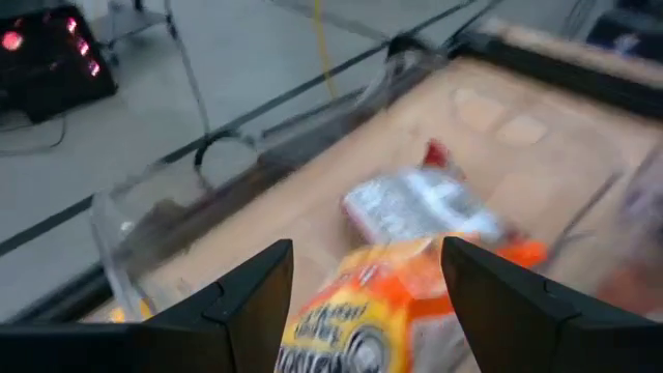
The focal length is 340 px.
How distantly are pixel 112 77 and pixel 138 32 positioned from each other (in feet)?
2.54

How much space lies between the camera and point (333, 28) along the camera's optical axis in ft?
8.71

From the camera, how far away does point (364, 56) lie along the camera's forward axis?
234.5 cm

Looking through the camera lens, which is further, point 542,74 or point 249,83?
point 249,83

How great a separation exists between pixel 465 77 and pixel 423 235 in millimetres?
320

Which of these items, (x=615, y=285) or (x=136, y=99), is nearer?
(x=615, y=285)

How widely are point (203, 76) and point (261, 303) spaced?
2356mm

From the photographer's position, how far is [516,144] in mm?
360

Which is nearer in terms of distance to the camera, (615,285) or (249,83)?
(615,285)

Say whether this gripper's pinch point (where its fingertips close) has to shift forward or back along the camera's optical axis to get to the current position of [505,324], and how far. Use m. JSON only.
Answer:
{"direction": "back", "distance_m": 0.036}

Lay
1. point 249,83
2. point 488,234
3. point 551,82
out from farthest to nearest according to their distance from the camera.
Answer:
point 249,83, point 551,82, point 488,234

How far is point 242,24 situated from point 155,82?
987 mm

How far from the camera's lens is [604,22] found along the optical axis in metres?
2.06

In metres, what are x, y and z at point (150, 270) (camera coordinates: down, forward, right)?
(0.061, 0.250, -0.138)

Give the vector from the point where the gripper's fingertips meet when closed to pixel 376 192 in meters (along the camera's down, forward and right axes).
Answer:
(-0.018, 0.146, 0.022)

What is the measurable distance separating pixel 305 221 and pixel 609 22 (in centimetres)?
266.3

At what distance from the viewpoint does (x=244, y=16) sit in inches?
110.93

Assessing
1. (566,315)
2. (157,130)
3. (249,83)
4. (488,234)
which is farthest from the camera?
(249,83)

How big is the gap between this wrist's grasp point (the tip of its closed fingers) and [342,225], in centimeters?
17.4

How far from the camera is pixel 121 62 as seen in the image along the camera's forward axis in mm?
2245

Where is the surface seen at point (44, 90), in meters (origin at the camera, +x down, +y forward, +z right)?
(-0.525, 1.747, -1.530)

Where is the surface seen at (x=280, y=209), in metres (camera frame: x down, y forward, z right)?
(0.017, 0.294, -0.047)

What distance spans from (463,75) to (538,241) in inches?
10.84

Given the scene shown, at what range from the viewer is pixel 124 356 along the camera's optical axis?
0.117ft

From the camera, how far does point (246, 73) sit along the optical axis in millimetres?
2171

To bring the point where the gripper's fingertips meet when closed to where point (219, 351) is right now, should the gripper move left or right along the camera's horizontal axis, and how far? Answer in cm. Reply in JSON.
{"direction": "left", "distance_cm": 2.9}

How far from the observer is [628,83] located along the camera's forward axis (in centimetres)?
42.0
